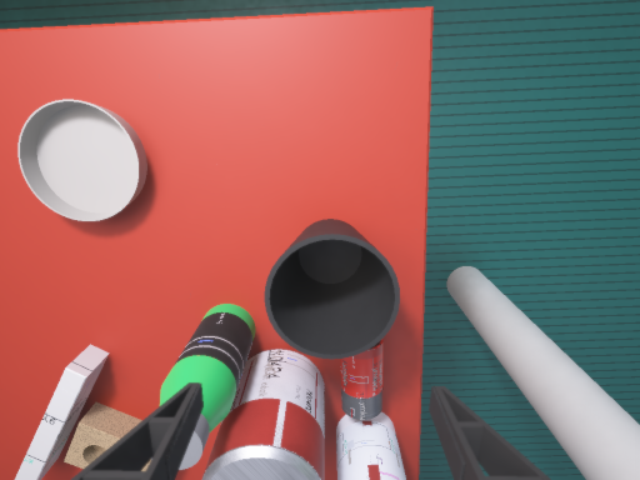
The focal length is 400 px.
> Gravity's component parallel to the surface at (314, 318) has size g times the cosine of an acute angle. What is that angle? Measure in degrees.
approx. 8°
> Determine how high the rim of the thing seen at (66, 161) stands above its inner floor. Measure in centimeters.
approx. 1.4 cm
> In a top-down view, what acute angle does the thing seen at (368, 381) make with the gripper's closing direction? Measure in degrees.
approx. 87°
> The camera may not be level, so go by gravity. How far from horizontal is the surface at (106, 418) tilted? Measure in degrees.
approx. 90°
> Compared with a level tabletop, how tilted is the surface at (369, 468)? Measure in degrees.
approx. 90°
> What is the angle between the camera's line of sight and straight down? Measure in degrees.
approx. 16°
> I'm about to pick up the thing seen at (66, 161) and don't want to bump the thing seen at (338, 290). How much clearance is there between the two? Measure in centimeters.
approx. 11.3 cm
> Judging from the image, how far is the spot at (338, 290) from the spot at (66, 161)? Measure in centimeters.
approx. 21.5 cm
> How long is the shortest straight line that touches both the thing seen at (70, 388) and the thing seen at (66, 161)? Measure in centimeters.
approx. 11.1 cm
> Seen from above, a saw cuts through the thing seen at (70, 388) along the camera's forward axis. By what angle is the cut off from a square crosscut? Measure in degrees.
approx. 60°
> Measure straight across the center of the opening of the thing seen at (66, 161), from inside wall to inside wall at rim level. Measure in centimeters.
approx. 7.9 cm
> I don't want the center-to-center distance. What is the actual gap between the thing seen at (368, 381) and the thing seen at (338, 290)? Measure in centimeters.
approx. 3.5 cm
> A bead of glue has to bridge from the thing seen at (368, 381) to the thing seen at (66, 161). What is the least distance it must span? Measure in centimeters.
approx. 18.3 cm
